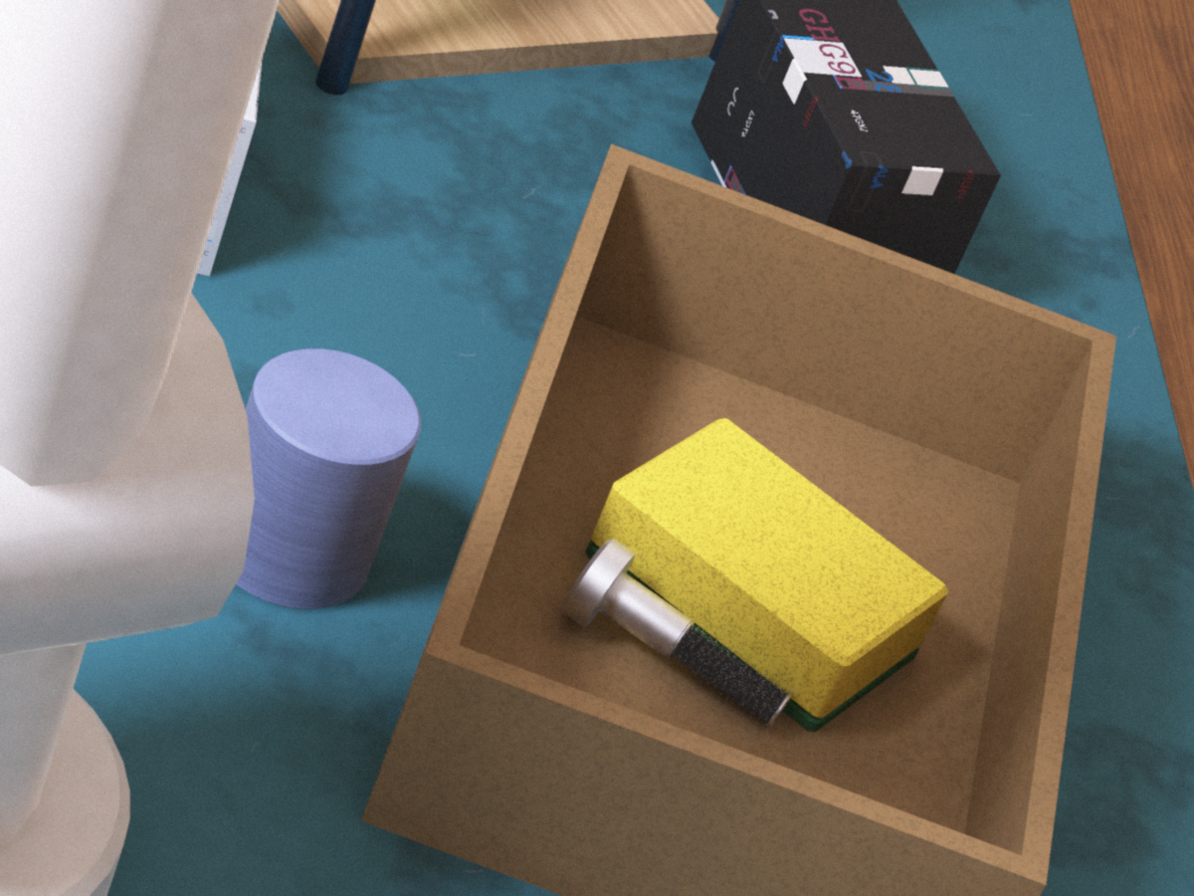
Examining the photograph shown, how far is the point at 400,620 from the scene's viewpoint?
3.835 ft

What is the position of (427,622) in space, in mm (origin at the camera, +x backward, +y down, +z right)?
(-1172, 59, -57)

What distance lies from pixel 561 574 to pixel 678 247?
0.15m

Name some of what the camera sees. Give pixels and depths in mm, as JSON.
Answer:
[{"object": "box", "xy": [846, 125], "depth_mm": 1346}, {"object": "sponge", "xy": [771, 569], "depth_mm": 1188}]

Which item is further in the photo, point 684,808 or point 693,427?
point 693,427

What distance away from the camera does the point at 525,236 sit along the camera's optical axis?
1.36 metres

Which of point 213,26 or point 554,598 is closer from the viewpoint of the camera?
point 213,26

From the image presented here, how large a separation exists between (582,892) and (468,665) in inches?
3.63

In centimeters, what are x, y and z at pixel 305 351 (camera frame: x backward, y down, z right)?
(-115.1, -3.2, -9.6)

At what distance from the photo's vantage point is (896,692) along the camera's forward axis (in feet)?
3.98

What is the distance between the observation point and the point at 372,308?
129.3 centimetres

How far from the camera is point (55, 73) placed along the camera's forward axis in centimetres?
81.0

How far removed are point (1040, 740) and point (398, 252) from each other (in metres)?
0.35

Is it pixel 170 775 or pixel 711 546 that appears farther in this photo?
pixel 711 546

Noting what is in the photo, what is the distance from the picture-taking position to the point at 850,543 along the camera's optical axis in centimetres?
121.2

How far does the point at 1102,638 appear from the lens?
4.193 ft

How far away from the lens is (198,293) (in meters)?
1.27

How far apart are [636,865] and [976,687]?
19.7 cm
